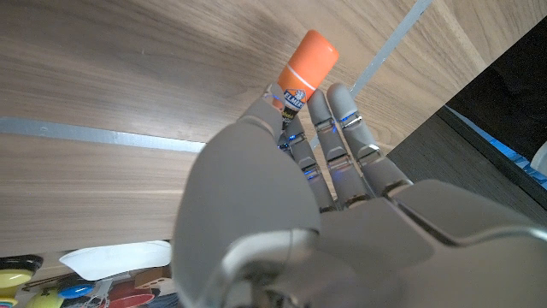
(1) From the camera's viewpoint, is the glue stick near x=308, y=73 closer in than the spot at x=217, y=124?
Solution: Yes
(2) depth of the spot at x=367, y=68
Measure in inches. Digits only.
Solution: 9.5
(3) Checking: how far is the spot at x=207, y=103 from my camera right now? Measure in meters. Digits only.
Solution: 0.208
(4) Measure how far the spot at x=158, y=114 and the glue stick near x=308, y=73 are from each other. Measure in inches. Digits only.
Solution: 6.4
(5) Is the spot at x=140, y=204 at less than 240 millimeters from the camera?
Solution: No
